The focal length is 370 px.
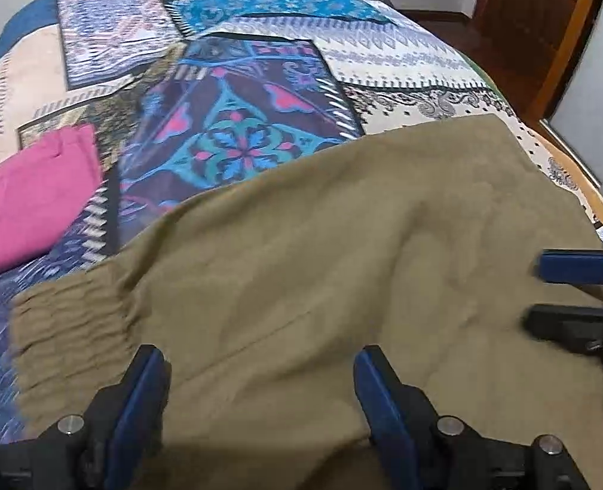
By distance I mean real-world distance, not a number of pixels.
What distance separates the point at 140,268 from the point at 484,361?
0.144 metres

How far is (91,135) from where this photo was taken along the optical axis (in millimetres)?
311

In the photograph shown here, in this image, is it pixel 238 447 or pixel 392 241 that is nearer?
pixel 238 447

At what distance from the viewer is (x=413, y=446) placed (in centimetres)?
6.9

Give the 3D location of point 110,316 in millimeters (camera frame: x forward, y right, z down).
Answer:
(122, -71, 26)

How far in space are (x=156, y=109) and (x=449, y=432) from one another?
28.4 centimetres

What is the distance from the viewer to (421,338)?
0.439 feet

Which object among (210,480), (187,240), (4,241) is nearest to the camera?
(210,480)

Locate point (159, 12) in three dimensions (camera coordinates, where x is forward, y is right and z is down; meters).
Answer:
(0.451, -0.204, -0.361)

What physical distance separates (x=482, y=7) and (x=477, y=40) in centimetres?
23.0

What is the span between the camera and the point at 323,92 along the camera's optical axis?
0.990 feet

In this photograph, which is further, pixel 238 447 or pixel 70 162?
pixel 70 162

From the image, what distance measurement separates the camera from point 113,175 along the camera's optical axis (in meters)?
0.239

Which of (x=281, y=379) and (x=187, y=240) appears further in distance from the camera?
(x=187, y=240)

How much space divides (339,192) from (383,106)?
180mm

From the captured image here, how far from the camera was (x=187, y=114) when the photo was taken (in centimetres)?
26.2

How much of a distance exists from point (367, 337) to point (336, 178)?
0.103m

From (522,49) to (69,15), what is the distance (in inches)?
84.77

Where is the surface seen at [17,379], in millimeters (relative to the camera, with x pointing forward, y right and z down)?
(99, -104, 50)

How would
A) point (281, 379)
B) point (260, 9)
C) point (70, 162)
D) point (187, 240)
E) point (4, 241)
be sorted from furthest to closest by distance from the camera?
1. point (260, 9)
2. point (70, 162)
3. point (4, 241)
4. point (187, 240)
5. point (281, 379)

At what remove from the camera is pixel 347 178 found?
20.7cm

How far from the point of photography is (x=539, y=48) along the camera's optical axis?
4.892 ft

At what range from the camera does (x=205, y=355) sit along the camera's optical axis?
0.390ft
